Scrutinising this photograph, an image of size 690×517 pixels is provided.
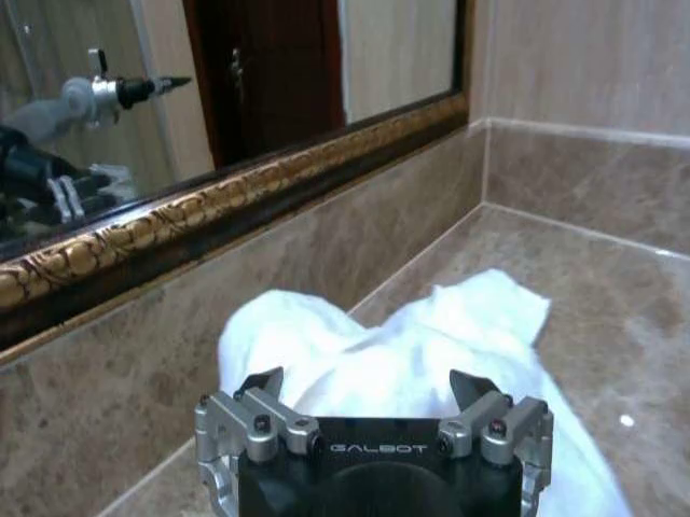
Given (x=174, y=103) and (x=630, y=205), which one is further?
(x=174, y=103)

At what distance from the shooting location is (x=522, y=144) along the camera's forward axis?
0.607m

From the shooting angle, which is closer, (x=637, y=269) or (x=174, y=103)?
(x=637, y=269)

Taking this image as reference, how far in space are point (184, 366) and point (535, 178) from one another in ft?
1.909

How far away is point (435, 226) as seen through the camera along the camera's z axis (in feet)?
1.871

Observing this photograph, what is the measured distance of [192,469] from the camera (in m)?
0.311

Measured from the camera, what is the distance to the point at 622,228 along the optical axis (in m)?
0.537

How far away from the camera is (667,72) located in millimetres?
471

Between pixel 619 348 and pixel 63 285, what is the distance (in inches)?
20.04

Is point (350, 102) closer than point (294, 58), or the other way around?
point (350, 102)

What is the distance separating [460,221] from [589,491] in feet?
1.362

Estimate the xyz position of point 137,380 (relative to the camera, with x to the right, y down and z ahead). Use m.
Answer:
(-0.171, 0.071, 0.280)

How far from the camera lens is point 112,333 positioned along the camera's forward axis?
0.260 m

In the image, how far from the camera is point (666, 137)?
484 mm

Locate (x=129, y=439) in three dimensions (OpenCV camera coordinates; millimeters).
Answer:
(-180, 109, 286)

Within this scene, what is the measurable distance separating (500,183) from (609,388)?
36.9 centimetres

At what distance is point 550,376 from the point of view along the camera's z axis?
35.7 cm
